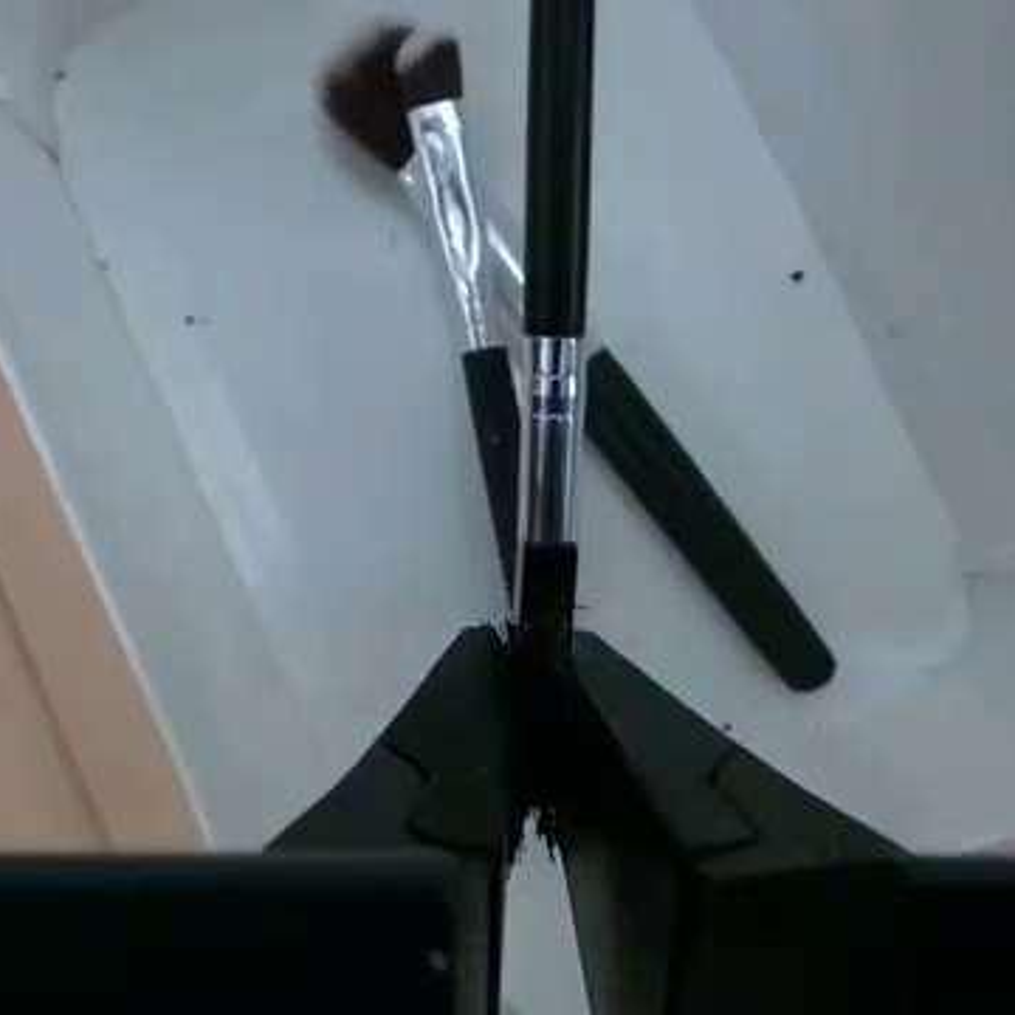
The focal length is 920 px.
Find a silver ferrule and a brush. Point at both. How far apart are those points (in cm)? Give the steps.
Silver ferrule: at (446, 187), depth ≈ 16.7 cm
Brush: at (390, 102), depth ≈ 17.0 cm
Offset in the image plane ≈ 2.0 cm
Depth offset = 17.0 - 16.7 = 0.3 cm
Distance = sqrt(offset in the image plane^2 + depth offset^2) = sqrt(2.0^2 + 0.3^2) = 2.0 cm
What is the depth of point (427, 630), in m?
0.170
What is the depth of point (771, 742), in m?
0.164
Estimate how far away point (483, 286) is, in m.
0.165
